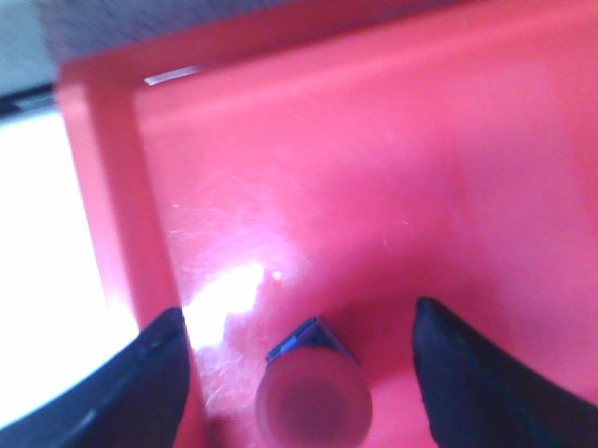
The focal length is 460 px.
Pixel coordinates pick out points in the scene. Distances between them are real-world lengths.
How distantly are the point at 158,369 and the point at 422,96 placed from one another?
186mm

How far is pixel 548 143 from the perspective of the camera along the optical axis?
0.22 m

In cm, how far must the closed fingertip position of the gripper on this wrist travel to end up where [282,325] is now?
10.8

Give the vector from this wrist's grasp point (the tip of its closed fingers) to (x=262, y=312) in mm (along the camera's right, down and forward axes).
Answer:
(-19, 16, 106)

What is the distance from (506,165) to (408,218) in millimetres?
54

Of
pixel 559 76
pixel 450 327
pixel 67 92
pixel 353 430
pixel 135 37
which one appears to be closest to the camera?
pixel 450 327

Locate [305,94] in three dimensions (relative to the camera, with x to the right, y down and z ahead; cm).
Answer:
(0.5, -5.9, 23.1)

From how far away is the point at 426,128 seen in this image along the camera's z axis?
0.23 metres

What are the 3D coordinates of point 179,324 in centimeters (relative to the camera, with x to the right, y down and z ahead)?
(-2.6, 2.5, 10.3)

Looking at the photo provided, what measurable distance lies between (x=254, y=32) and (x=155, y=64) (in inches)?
1.95

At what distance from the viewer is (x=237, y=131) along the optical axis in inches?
9.08

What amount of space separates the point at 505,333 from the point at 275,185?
12.9 centimetres

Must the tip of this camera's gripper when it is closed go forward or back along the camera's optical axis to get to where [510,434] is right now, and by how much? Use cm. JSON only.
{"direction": "back", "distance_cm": 4.9}

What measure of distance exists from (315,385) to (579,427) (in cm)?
9.0

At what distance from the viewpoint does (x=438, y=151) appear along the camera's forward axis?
0.741 ft

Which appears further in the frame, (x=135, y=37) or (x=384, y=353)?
(x=384, y=353)

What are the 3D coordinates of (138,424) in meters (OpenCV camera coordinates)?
(-0.028, 0.037, 0.082)

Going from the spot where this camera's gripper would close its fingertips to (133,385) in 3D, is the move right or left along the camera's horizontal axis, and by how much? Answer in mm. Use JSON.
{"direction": "left", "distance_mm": 31}

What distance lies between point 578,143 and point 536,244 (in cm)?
5.3

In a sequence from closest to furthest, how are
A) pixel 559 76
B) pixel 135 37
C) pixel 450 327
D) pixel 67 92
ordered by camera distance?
1. pixel 450 327
2. pixel 135 37
3. pixel 67 92
4. pixel 559 76

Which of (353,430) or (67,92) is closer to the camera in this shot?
(353,430)

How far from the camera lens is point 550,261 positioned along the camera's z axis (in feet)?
0.72

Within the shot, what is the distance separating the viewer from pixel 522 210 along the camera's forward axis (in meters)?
0.22

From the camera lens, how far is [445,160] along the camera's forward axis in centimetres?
22.5

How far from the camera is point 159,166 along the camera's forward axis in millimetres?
231

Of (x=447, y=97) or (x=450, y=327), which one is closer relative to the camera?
(x=450, y=327)

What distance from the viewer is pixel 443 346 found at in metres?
0.09
